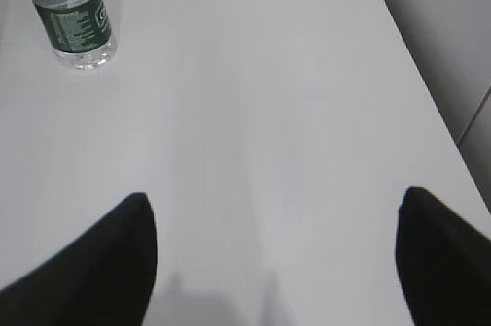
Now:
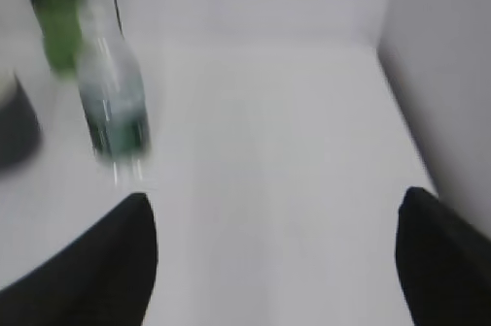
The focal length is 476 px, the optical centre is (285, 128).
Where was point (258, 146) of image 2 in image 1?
[229, 40]
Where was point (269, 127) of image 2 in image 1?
[240, 19]
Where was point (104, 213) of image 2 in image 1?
[71, 116]
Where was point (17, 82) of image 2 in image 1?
out of view
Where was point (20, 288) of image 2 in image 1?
on the gripper
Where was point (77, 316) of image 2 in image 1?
on the gripper
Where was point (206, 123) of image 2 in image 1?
[172, 18]
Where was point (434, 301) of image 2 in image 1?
on the gripper
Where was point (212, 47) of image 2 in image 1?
out of view
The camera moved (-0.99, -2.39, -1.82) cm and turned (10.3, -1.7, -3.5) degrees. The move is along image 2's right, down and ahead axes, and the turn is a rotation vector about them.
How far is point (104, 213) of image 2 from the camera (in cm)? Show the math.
In image 1: (71, 116)
Lens distortion: small
With the camera's turn undone = (71, 116) rotated by (-10.3, 1.7, 3.5) degrees = (84, 189)
Parallax in y = 189 − 213 = -24 px
Pixels from centre = 189 − 128 = 61 px
Depth = (focal length × move down − pixels from centre × move ahead) ÷ parallax = (476 × (-2.39) − 61 × (-1.82)) ÷ (-24) = (-1137.64 − (-111.02)) ÷ (-24) = -1026.62 ÷ (-24) = 42.8 cm
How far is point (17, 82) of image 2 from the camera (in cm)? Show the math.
In image 1: out of view, so can't triangulate
Estimated depth ≈ 44.8 cm
